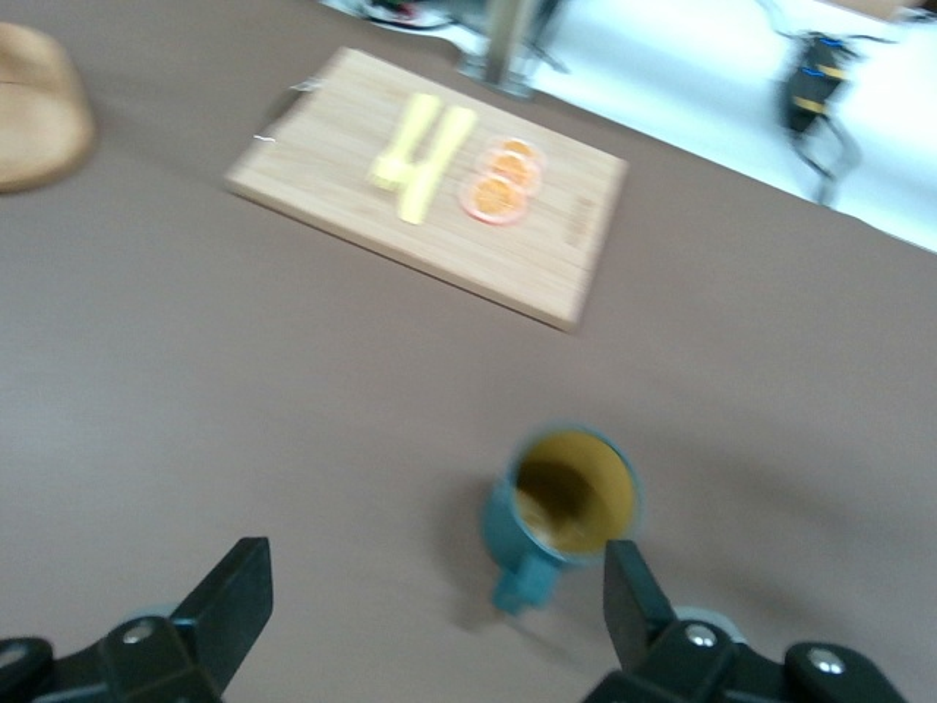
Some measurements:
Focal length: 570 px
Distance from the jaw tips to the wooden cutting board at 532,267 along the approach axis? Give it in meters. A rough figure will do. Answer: 0.37 meters
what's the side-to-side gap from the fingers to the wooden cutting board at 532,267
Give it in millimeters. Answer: right 63 millimeters
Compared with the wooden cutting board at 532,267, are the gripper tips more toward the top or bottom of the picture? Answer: bottom
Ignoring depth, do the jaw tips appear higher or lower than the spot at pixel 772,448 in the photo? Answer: lower
